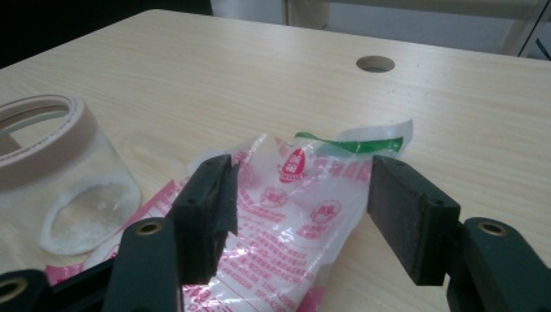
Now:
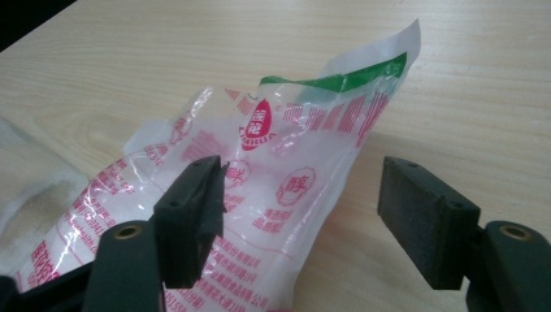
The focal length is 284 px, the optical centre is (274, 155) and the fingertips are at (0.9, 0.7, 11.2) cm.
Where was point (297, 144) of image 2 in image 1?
[324, 183]
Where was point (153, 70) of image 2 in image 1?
[190, 104]
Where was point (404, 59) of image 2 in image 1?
[401, 141]
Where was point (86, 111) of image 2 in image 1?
[128, 127]
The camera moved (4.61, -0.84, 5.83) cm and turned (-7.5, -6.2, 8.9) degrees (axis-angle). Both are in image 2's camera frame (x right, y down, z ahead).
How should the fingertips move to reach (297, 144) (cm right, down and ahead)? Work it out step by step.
Same point in image 1: (324, 183)
Lens distortion: small
Without the rotation = (324, 183) rotated by (7.5, 6.2, -8.9) degrees = (357, 135)
Disparity in x = 357 - 297 = 60 px
Pixels from centre = 357 - 274 = 83 px
Depth = (focal length * move right - pixels from centre * move ahead) / disparity = (284 * 4.61 - 83 * 5.83) / 60 = (1309.24 - 483.89) / 60 = 825.35 / 60 = 13.8 cm
Right of the camera = (x - centre x) * depth / focal length = (297 - 274) * 13.8 / 284 = 1.1 cm
Down from the camera = (y - centre y) * depth / focal length = (144 - 155) * 13.8 / 284 = -0.5 cm
Offset = (right, down, depth) - fingertips = (1.1, -0.5, 13.8) - (0.9, 0.7, 11.2) = (0.2, -1.2, 2.6) cm
Between the fingers? no
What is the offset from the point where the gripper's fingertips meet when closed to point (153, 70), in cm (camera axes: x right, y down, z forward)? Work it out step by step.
Same point in image 1: (190, 104)
Lens distortion: small
Without the rotation = (190, 104) rotated by (7.5, 6.2, -8.9) degrees = (211, 78)
Disparity in x = 211 - 153 = 58 px
Pixels from centre = 211 - 274 = -63 px
Depth = (focal length * move right - pixels from centre * move ahead) / disparity = (284 * 4.61 - (-63) * 5.83) / 58 = (1309.24 - (-367.29)) / 58 = 1676.53 / 58 = 28.9 cm
Right of the camera = (x - centre x) * depth / focal length = (153 - 274) * 28.9 / 284 = -12.3 cm
Down from the camera = (y - centre y) * depth / focal length = (70 - 155) * 28.9 / 284 = -8.6 cm
Offset = (right, down, depth) - fingertips = (-12.3, -8.6, 28.9) - (0.9, 0.7, 11.2) = (-13.2, -9.3, 17.7) cm
Between the fingers? no
